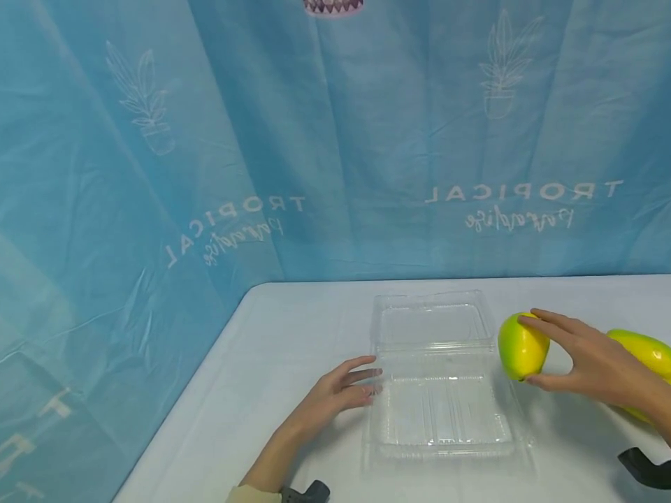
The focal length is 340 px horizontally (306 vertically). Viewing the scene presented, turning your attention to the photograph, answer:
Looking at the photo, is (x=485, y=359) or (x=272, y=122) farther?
(x=272, y=122)

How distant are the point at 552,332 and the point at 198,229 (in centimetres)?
63.3

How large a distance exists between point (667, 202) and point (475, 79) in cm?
46.2

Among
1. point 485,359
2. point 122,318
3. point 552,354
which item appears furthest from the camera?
point 485,359

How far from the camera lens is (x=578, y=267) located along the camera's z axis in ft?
2.30

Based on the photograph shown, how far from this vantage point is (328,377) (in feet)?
1.69

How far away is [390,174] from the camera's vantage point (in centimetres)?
67.5

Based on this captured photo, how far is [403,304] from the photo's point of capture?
70.3cm

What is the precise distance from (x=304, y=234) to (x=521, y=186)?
18.87 inches

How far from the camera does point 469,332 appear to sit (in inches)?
24.65

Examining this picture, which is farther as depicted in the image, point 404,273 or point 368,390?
point 404,273

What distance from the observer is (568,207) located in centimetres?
62.2

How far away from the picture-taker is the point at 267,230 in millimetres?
804

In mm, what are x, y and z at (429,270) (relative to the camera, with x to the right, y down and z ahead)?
(230, 51, 809)

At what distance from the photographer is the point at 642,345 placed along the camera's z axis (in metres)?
0.46

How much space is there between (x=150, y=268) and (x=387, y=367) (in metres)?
0.42

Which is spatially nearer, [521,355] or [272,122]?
[521,355]

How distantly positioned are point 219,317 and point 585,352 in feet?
2.16

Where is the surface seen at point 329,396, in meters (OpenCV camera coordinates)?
(-0.006, 0.223, 0.473)

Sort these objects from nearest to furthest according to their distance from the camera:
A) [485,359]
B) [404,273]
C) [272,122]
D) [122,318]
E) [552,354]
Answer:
[552,354]
[122,318]
[485,359]
[272,122]
[404,273]

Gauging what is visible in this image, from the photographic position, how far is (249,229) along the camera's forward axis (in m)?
0.79

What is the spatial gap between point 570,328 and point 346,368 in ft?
1.06

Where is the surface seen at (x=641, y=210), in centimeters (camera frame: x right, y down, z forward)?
(60.3, -9.1, 59.5)
